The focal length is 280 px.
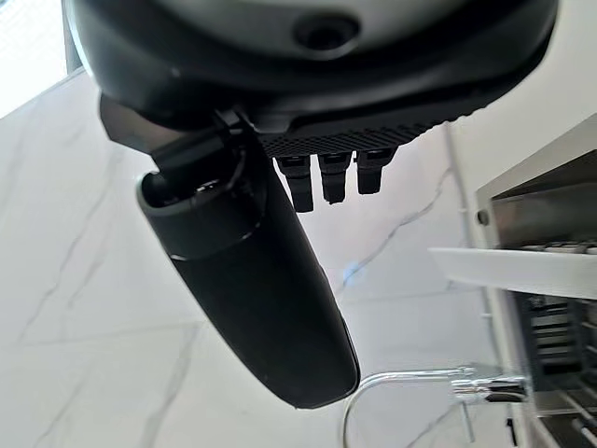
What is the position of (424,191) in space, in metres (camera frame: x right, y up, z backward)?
(0.257, 0.083, -0.566)

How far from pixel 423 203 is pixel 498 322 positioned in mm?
258

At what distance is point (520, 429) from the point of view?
491 mm

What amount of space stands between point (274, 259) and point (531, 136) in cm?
36.4

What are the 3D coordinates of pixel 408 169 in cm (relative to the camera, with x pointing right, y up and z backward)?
(22.7, 13.1, -57.7)

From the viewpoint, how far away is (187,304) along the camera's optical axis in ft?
2.379

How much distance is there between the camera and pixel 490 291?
526mm

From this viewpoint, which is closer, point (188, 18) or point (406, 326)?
point (188, 18)

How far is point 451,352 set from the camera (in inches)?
21.48

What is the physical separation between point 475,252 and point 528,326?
7.56 inches

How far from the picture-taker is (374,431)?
1.929 feet

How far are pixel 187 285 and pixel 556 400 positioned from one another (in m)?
0.525

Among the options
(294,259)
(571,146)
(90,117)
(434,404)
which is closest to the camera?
(294,259)

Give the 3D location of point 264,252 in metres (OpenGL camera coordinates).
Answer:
(-0.008, -0.005, -0.066)

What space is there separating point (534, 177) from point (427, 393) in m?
0.465

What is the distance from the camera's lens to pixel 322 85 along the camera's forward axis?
1.93 inches

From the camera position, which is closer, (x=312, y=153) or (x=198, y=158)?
(x=198, y=158)

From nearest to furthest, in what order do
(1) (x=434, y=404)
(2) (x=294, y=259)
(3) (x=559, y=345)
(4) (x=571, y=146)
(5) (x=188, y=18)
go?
(5) (x=188, y=18) → (2) (x=294, y=259) → (4) (x=571, y=146) → (3) (x=559, y=345) → (1) (x=434, y=404)

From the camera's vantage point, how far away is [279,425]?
639mm

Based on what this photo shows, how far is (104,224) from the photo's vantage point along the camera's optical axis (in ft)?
2.838

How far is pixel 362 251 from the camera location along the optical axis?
607 millimetres

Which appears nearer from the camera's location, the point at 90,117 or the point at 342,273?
the point at 342,273

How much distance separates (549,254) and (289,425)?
0.627m
